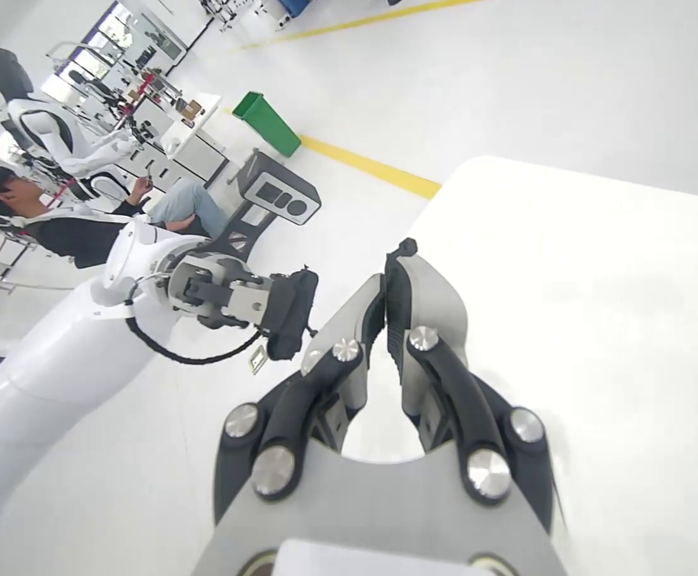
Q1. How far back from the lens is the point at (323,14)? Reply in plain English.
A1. Estimated at 3.55 meters.

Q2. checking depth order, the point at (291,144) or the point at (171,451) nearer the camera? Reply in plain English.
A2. The nearer one is the point at (171,451).

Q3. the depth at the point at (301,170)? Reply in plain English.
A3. Estimated at 2.27 meters.

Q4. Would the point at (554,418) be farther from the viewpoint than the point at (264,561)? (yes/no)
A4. yes

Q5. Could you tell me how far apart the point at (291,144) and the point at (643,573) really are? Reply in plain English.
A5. I get 2.75 meters.

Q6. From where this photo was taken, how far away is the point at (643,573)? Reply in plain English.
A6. I'd estimate 0.22 meters.

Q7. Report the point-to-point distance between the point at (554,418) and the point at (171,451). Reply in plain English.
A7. Roughly 2.14 meters.

